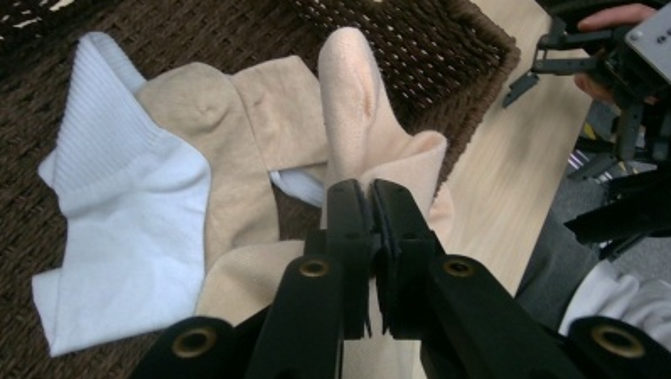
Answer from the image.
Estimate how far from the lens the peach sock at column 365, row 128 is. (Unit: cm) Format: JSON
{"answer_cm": 13.7}

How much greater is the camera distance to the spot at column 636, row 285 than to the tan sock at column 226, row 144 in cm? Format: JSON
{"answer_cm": 19.5}

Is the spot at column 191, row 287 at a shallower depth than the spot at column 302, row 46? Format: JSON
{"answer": true}

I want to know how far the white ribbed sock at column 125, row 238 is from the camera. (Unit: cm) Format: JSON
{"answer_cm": 22.5}

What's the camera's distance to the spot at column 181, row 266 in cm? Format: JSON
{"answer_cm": 22.9}

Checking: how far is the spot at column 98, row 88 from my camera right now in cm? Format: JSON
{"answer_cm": 21.6}

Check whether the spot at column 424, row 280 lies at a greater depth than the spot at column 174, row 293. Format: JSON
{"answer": false}

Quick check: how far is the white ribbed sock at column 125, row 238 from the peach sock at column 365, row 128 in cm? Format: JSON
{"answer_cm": 17.5}

